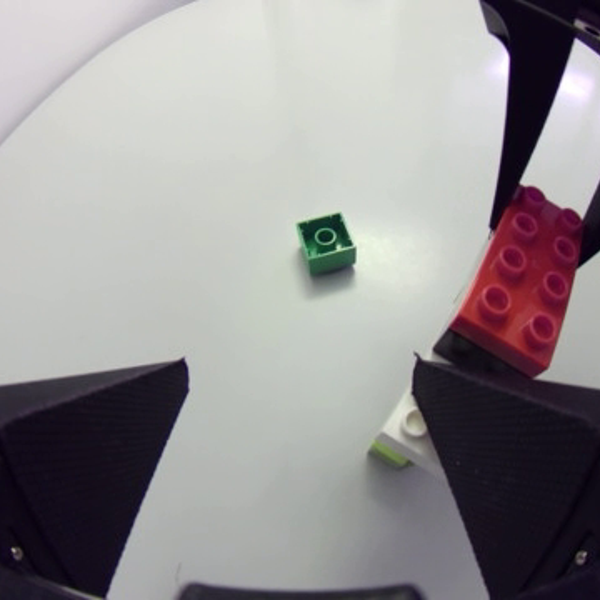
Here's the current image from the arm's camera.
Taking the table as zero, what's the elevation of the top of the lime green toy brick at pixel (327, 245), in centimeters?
It reaches 2.3 cm.

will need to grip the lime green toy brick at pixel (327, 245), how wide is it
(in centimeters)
About 3.2 cm across.

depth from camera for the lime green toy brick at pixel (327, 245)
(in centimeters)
The depth is 24.0 cm.

